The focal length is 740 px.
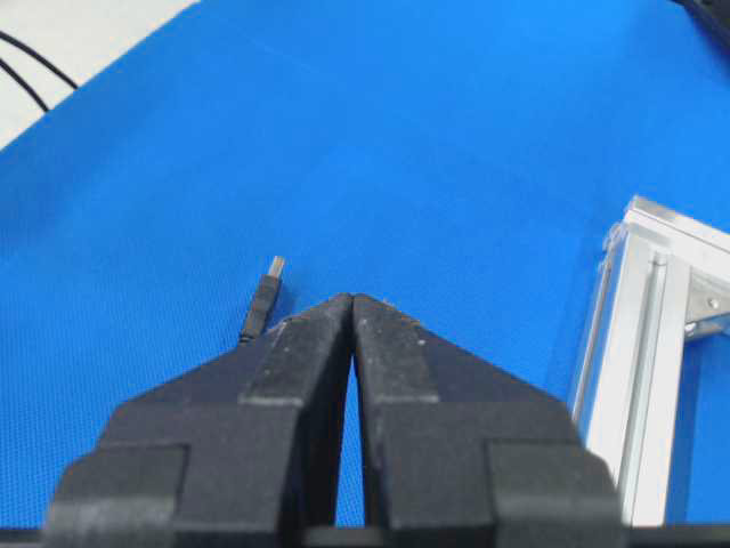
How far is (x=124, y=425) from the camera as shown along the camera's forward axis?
7.6 cm

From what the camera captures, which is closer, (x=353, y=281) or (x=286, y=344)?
(x=286, y=344)

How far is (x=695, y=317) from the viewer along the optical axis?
0.283 metres

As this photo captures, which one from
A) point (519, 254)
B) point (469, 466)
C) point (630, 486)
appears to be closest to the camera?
point (469, 466)

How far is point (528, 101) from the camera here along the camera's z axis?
390 mm

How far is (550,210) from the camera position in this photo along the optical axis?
0.340m

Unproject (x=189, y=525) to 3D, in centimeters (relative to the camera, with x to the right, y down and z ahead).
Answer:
(-1.5, 2.1, 6.4)

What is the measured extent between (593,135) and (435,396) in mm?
330

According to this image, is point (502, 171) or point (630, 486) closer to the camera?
point (630, 486)

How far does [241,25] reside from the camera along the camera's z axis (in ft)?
1.257

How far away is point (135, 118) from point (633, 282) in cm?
22.1

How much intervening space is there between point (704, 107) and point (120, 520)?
42.8 cm

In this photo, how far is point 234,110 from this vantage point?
1.128ft

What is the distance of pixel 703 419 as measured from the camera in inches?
11.12

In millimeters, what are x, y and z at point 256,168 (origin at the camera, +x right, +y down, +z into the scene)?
(-45, -51, 323)

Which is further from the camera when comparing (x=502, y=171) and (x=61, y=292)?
(x=502, y=171)

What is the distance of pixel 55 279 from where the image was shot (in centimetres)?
26.7

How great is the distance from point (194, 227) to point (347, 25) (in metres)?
0.168

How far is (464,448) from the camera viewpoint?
74mm

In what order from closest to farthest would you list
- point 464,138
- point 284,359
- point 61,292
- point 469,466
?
point 469,466 < point 284,359 < point 61,292 < point 464,138

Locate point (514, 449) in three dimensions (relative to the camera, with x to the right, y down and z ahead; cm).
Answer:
(1.5, 1.6, 7.2)

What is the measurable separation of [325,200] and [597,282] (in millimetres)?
118
